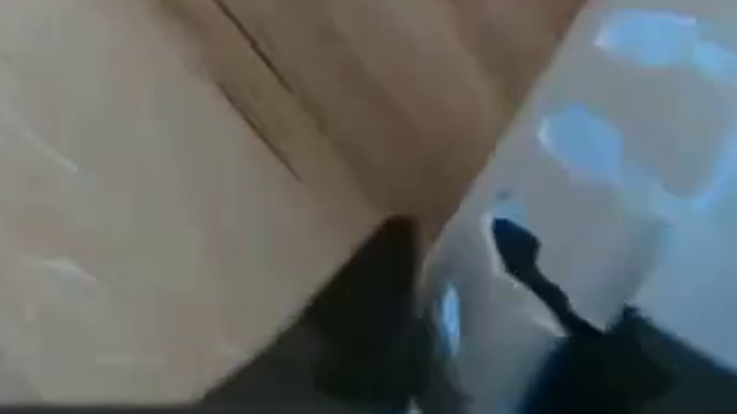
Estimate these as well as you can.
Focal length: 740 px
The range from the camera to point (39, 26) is 10.4 cm.
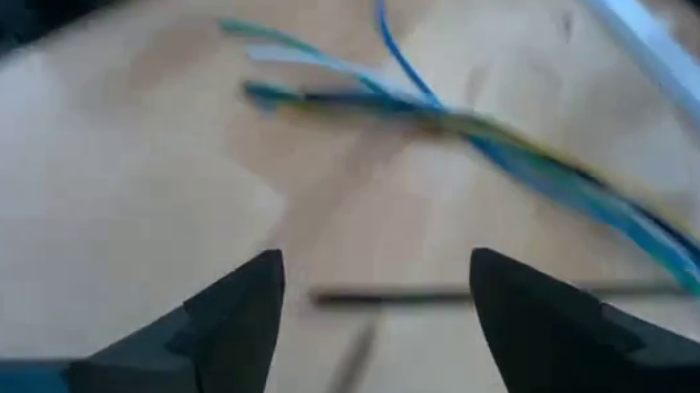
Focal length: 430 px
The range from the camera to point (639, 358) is 5.7 cm.
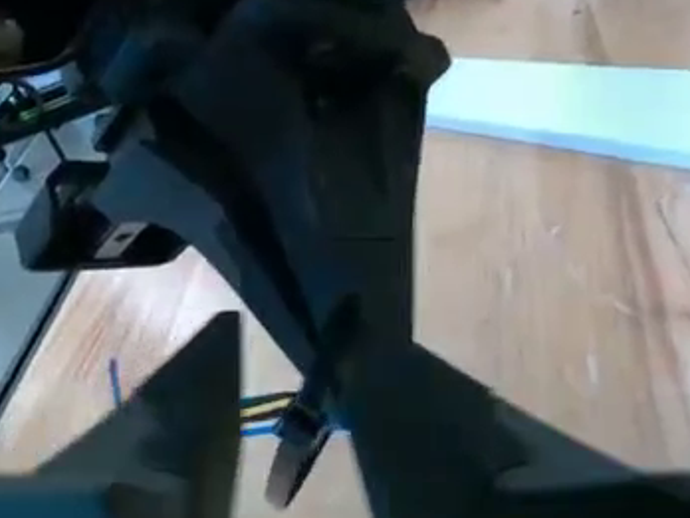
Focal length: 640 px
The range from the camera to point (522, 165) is 31.4 cm.
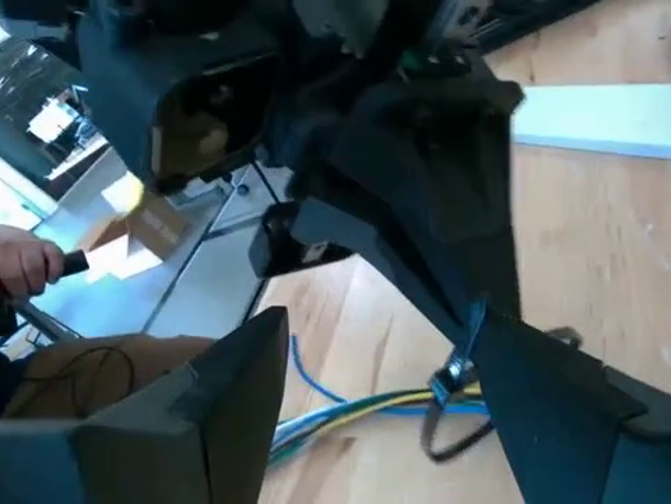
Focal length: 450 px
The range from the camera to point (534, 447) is 7.7 cm.
